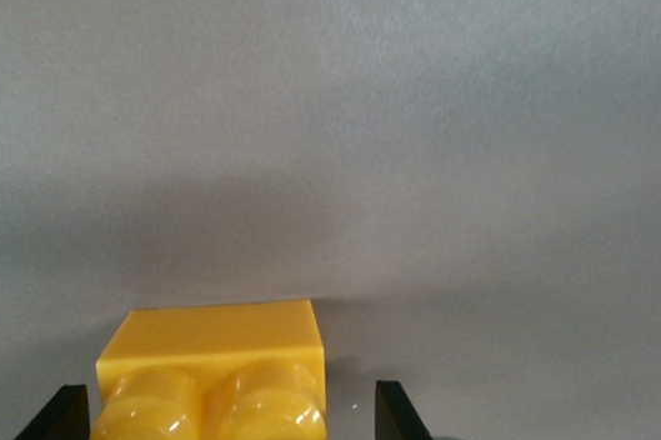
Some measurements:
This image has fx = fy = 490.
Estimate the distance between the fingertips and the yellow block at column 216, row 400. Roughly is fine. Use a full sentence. The Euclidean distance from the gripper fingertips to the yellow block at column 216, row 400 is 3 centimetres.
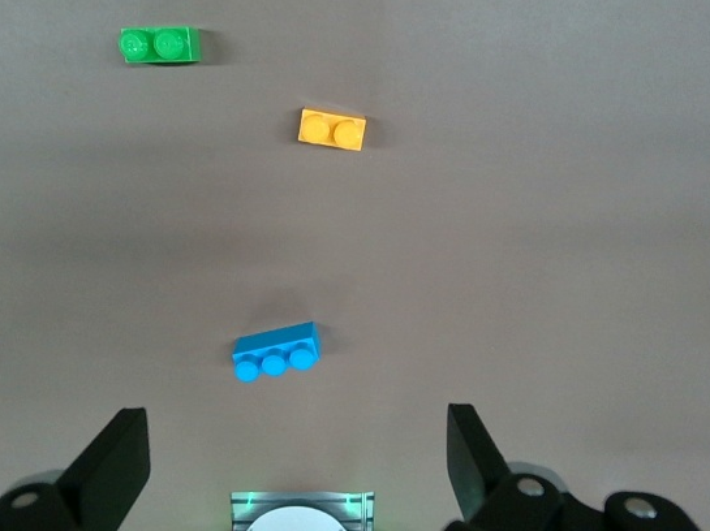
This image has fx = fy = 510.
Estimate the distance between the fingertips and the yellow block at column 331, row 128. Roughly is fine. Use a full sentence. The Euclidean distance from the gripper fingertips to the yellow block at column 331, row 128 is 36 centimetres.
